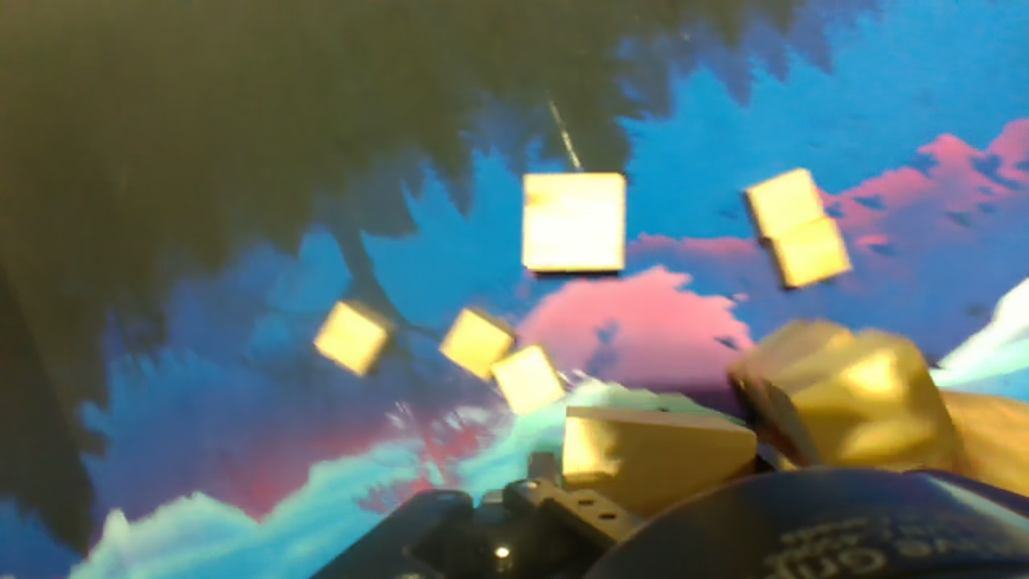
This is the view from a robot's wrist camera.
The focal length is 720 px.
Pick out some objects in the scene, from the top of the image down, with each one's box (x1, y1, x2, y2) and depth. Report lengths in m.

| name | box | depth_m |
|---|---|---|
| small wooden cube | [315, 302, 392, 376] | 0.411 |
| small wooden cube | [492, 346, 564, 415] | 0.404 |

